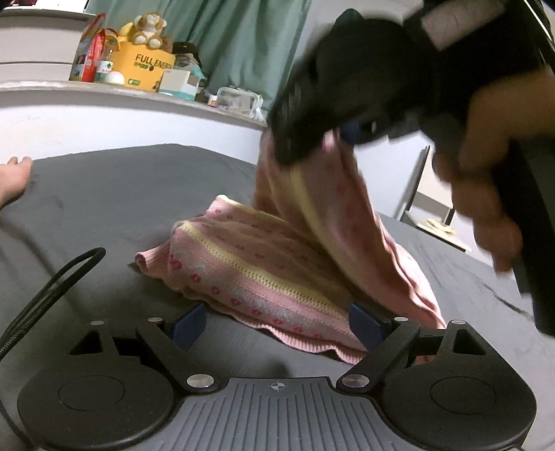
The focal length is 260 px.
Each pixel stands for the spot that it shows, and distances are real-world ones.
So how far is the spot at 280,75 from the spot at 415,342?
149.7 cm
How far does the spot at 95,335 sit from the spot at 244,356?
9.3 cm
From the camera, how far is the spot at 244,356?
14.4 cm
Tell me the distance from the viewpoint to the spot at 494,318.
27.2 cm
